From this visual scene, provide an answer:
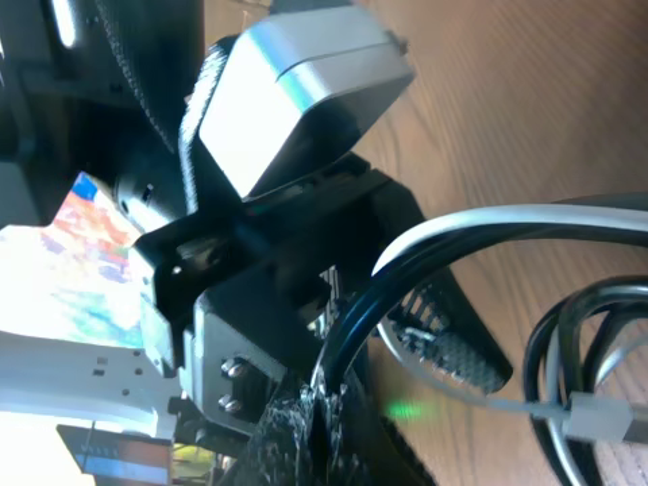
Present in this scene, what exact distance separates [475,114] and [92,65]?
0.234m

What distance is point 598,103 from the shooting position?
0.196 m

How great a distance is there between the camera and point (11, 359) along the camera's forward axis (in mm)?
329

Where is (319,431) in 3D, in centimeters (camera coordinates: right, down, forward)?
(-0.1, 2.9, 6.7)

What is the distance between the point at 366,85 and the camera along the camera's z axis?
0.331 feet

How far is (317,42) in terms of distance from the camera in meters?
0.098

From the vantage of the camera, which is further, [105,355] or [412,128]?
[412,128]

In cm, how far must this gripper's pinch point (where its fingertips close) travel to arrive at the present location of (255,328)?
3.1

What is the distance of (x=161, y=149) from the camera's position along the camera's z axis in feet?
0.565

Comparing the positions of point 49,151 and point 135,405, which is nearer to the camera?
point 49,151

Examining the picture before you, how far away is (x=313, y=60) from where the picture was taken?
9.4cm

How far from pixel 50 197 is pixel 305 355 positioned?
13.7cm

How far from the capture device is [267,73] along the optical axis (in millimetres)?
92

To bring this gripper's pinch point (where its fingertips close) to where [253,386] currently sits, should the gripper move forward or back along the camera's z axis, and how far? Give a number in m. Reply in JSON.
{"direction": "forward", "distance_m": 0.033}

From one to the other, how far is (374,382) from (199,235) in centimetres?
29.2

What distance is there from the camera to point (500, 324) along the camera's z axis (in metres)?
0.237

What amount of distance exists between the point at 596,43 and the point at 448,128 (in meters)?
0.129

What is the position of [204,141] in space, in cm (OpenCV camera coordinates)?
(-3.2, -2.8, 11.7)

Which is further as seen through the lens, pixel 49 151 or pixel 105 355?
pixel 105 355

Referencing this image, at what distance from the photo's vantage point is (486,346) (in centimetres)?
15.0

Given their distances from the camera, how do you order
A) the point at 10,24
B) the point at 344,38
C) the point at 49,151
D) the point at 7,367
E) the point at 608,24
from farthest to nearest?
the point at 7,367 → the point at 608,24 → the point at 49,151 → the point at 10,24 → the point at 344,38

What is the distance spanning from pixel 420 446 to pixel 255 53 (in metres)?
0.280

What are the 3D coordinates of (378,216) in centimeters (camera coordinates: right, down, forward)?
(2.0, -1.0, 16.3)

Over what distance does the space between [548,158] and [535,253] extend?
1.89 inches

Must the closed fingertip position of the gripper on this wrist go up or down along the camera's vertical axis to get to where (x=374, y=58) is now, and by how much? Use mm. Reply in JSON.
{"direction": "up", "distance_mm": 79}

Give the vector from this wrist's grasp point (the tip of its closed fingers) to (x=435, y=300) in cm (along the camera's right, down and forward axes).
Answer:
(4.2, -1.5, 5.8)

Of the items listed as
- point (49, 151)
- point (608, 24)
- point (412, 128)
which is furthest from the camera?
point (412, 128)
